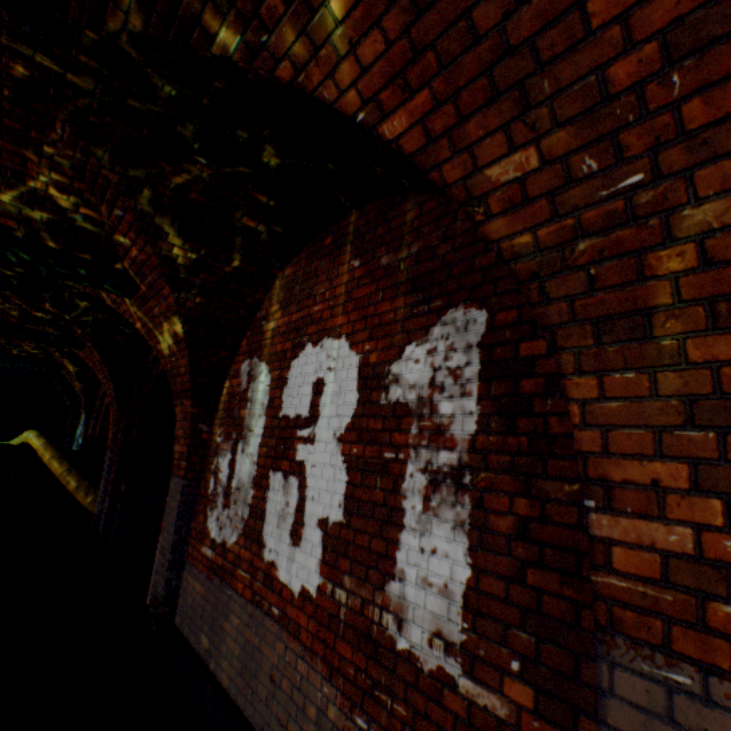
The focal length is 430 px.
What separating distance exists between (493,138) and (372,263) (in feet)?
5.65

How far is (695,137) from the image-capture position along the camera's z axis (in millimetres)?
1217

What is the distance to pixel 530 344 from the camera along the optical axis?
208 cm

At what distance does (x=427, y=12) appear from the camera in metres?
1.54

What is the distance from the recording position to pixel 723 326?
4.07ft

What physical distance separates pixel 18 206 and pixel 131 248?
93 cm

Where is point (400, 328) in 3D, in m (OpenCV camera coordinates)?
(0.23, -0.24, 2.84)

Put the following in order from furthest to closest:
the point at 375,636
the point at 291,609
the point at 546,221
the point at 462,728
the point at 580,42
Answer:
the point at 291,609 > the point at 375,636 > the point at 462,728 > the point at 546,221 > the point at 580,42

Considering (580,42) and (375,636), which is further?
(375,636)

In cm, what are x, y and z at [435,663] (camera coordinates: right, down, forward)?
(34, 146, 206)

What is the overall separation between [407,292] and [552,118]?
4.93 ft

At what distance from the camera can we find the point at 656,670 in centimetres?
126

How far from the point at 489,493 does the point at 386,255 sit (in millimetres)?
1857

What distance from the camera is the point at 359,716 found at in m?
2.34

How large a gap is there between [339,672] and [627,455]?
2.18 metres

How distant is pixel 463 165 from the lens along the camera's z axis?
1720 millimetres

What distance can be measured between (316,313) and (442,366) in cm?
162

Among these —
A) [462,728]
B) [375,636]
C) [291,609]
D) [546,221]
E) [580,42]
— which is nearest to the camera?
[580,42]

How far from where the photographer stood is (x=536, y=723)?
5.45ft

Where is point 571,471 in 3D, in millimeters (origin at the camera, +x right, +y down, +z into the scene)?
(854, 445, 1790)

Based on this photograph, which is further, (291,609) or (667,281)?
(291,609)

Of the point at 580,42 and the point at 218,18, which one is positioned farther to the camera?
the point at 218,18

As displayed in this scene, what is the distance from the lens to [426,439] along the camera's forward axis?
2444 millimetres
